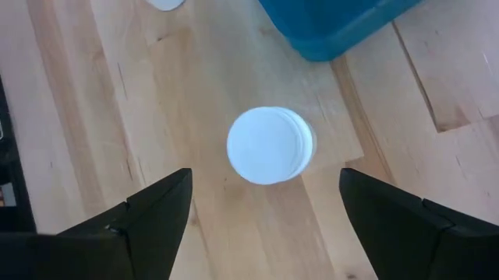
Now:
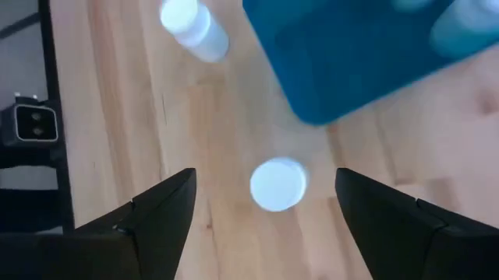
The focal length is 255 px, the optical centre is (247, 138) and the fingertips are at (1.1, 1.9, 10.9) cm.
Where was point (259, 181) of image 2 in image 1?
[236, 141]
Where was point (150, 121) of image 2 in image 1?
[108, 100]
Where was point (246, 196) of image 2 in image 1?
[233, 172]
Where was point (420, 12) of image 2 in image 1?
out of view
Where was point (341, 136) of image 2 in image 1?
[352, 73]
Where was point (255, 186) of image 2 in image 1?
[233, 150]
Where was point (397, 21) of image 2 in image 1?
out of view
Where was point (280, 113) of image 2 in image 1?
[269, 57]
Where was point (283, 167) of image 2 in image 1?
[273, 117]
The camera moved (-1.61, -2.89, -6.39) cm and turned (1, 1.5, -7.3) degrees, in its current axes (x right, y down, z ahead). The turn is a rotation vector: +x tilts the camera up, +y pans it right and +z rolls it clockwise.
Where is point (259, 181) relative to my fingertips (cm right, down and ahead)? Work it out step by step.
Same point in image 1: (236, 141)
Lens distortion: small
Without the rotation = (236, 141) rotated by (-1, -1.5, 7.3) degrees = (229, 144)
Parallax in y = 144 - 181 = -37 px
Pixels from centre = 144 - 138 = 6 px
Depth = (focal length * move down - pixels from centre * move ahead) / parallax = (255 * (-2.89) - 6 * (-6.39)) / (-37) = (-736.95 - (-38.34)) / (-37) = -698.61 / (-37) = 18.9 cm
Right of the camera = (x - centre x) * depth / focal length = (259 - 247) * 18.9 / 255 = 0.9 cm
Down from the camera = (y - centre y) * depth / focal length = (181 - 138) * 18.9 / 255 = 3.2 cm
Offset = (right, down, depth) - fingertips = (0.9, 3.2, 18.9) - (1.1, 1.9, 10.9) = (-0.2, 1.3, 8.0) cm
Between the fingers? no
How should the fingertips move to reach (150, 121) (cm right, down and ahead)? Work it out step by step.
Same point in image 1: (108, 100)
Lens distortion: small
Without the rotation = (108, 100) rotated by (-1, -1.5, 7.3) degrees = (105, 86)
Parallax in x = 105 - 150 = -45 px
Pixels from centre = 105 - 247 = -142 px
Depth = (focal length * move right - pixels from centre * move ahead) / parallax = (255 * (-1.61) - (-142) * (-6.39)) / (-45) = (-410.55 - 907.38) / (-45) = -1317.93 / (-45) = 29.3 cm
Right of the camera: about -11.3 cm
Down from the camera: about -2.0 cm
Offset = (right, down, depth) - fingertips = (-11.3, -2.0, 29.3) - (1.1, 1.9, 10.9) = (-12.4, -3.9, 18.4) cm
Between the fingers? no
